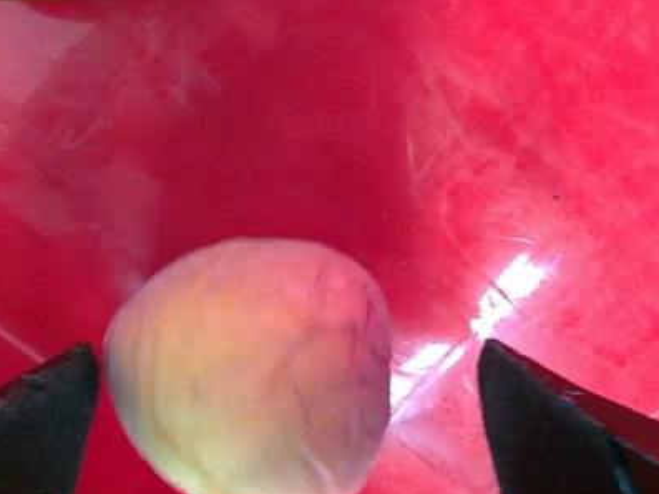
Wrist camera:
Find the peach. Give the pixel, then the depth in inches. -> (249,380), 4.9 in
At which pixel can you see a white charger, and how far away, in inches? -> I don't see any white charger in this image.
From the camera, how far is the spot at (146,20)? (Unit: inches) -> ~6.1 in
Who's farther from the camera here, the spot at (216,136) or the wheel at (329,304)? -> There isn't a wheel in this view.
